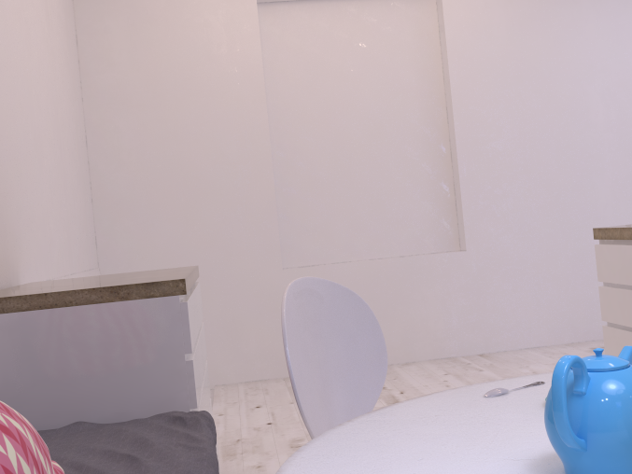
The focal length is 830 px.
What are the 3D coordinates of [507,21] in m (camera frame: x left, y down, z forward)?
(-1.29, -1.45, 5.54)

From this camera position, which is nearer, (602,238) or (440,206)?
(602,238)

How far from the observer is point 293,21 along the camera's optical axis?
5.52 meters

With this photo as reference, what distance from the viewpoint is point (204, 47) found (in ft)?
17.5

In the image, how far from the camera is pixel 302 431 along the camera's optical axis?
3914mm

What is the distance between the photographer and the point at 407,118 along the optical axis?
5.60 metres

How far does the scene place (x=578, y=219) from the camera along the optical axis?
18.3 ft

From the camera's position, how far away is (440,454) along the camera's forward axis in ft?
3.66

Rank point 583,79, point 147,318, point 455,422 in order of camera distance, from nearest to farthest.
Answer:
1. point 455,422
2. point 147,318
3. point 583,79

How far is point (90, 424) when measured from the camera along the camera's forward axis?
2232 millimetres

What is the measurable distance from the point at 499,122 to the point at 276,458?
300cm

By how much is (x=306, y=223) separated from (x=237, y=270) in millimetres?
568

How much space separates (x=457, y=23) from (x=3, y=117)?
10.7 ft

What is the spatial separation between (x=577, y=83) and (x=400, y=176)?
1.37 m

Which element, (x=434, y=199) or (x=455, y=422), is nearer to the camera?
(x=455, y=422)

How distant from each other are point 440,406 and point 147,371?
116 cm

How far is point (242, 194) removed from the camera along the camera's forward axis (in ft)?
17.6

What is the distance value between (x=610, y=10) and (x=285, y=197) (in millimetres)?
2572

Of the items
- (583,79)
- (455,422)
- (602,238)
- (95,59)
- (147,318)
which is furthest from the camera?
(583,79)

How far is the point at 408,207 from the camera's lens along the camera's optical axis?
5606 millimetres

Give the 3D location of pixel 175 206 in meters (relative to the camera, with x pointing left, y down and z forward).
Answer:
(0.90, -0.19, 5.31)

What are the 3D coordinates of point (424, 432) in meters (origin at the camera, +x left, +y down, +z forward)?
(-0.16, 0.29, 1.24)

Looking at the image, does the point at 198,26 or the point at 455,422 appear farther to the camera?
the point at 198,26
